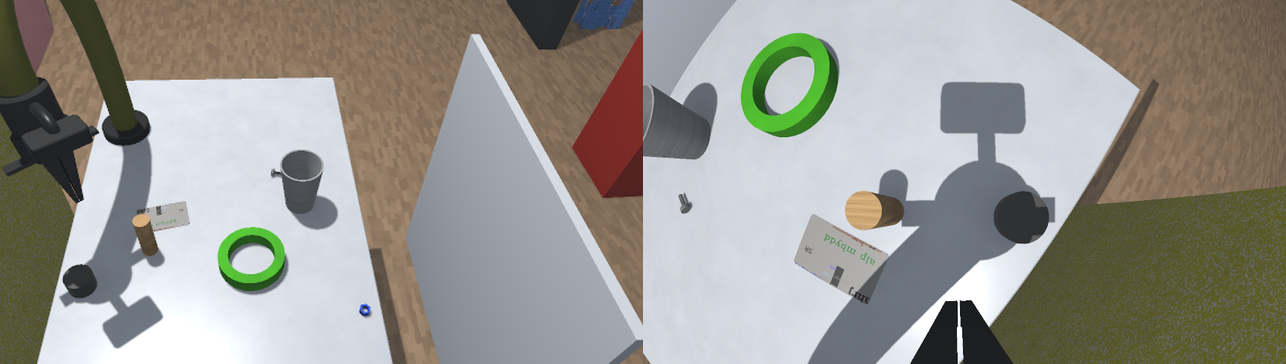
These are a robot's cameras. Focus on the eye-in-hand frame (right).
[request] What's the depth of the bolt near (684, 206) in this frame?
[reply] ~25.8 centimetres
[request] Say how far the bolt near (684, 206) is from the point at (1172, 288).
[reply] ~61.6 centimetres
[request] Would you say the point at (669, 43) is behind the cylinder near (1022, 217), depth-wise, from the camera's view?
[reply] Yes
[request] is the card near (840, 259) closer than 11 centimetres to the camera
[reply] No
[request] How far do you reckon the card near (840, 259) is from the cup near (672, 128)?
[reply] ~22.5 centimetres
